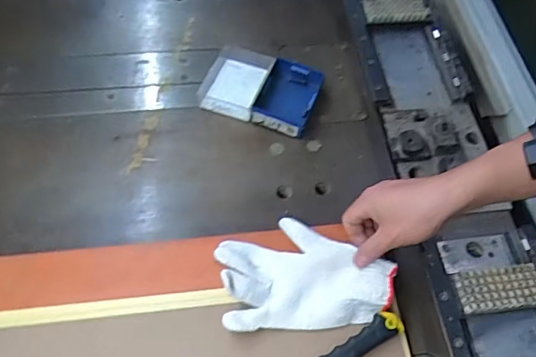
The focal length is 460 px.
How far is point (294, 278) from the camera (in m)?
0.512
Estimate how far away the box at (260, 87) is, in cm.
68.2
